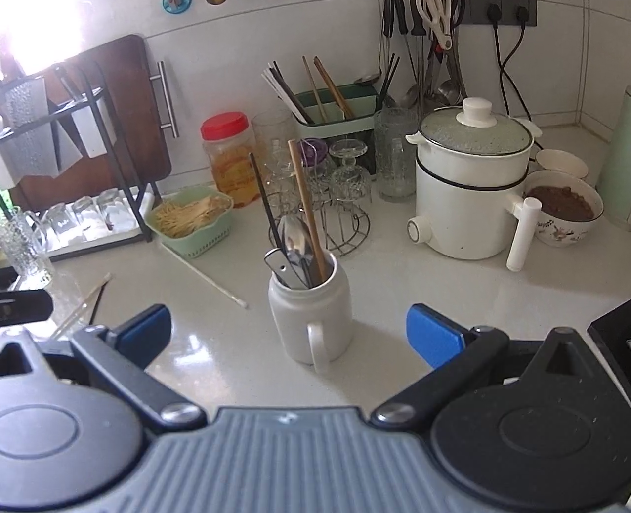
**Question:** Compute the depth of the white mug @ x=311, y=310 in camera coordinates. (in centimetres)
**Answer:** 36.2 centimetres

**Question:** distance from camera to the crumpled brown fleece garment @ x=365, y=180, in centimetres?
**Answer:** No crumpled brown fleece garment in view

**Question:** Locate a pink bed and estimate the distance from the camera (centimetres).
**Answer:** Pink bed not found

